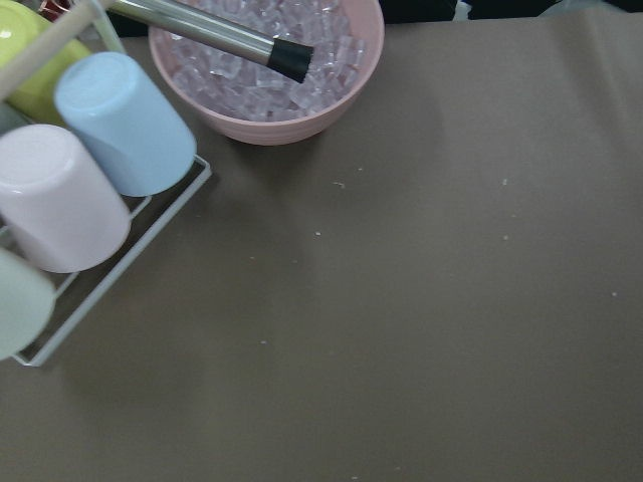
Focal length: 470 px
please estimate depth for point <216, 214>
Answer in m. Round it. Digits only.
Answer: 0.44
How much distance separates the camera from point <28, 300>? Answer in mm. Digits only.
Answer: 304
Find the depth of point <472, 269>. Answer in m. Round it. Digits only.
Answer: 0.44
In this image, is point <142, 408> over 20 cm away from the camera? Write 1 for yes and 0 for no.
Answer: 1
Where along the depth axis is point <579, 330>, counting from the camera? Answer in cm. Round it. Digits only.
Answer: 43
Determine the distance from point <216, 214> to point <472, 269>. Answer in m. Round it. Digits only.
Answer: 0.25
